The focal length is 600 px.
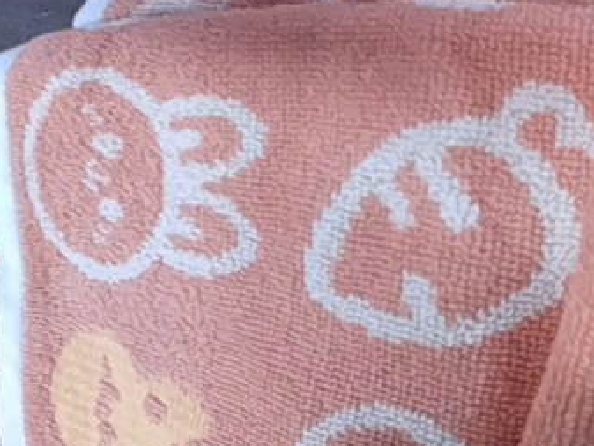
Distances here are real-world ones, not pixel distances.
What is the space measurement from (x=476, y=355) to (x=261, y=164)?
0.052m

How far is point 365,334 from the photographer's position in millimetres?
100

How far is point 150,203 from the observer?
0.127 m

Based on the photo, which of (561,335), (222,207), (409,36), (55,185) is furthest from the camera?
(55,185)

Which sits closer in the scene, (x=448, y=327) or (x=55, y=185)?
(x=448, y=327)

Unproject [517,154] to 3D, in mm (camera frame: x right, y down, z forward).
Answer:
(34, -11, 87)

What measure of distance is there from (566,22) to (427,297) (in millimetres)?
49

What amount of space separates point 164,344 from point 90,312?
0.083 feet

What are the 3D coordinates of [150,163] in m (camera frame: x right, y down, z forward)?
(-0.032, -0.013, 0.126)

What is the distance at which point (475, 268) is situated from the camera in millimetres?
89

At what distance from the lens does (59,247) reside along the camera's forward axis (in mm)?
142

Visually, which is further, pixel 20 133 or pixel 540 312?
pixel 20 133

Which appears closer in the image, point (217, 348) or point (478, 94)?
point (478, 94)

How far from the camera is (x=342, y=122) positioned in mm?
103

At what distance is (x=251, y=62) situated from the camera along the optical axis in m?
0.110

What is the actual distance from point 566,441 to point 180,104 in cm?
9.4

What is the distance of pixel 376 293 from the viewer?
99 mm

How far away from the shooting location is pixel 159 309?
12.7 centimetres

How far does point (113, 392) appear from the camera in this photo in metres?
0.135

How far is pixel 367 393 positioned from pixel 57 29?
0.516 ft

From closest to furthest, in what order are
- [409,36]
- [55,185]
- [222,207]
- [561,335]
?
[561,335], [409,36], [222,207], [55,185]

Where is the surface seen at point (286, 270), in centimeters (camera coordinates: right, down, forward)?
(-0.2, 0.9, 10.9)

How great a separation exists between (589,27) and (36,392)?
0.155 m
